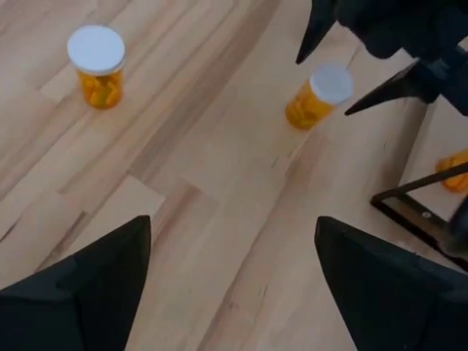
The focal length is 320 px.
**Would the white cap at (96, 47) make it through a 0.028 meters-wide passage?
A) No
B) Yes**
A)

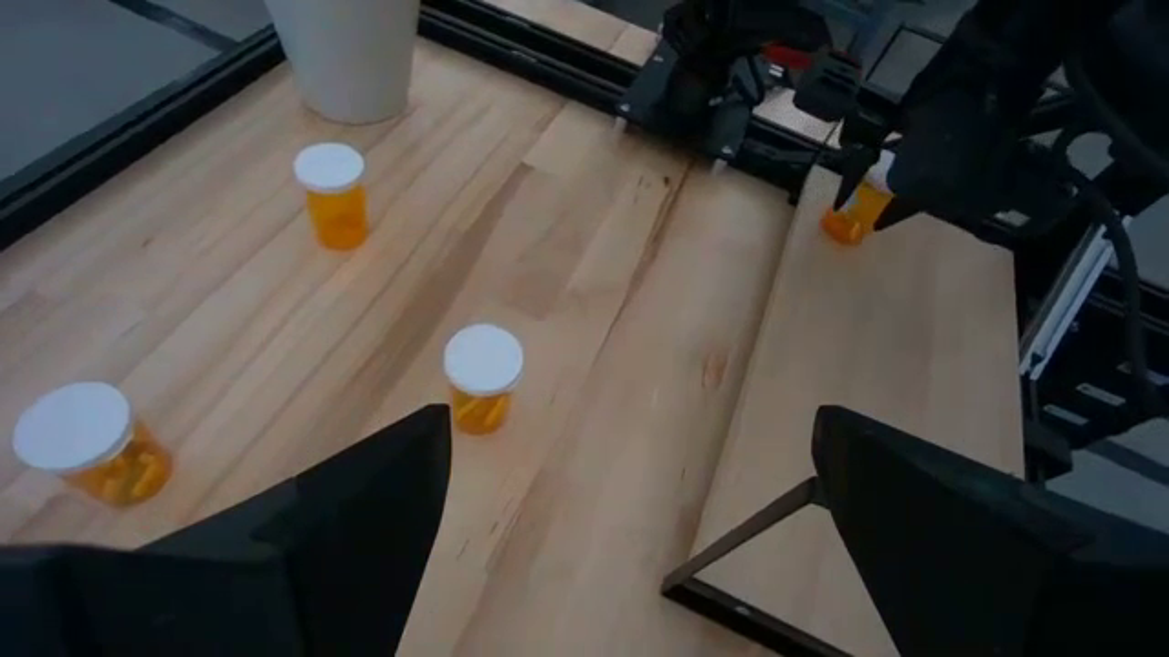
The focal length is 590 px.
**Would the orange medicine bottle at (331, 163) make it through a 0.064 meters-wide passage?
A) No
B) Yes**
B)

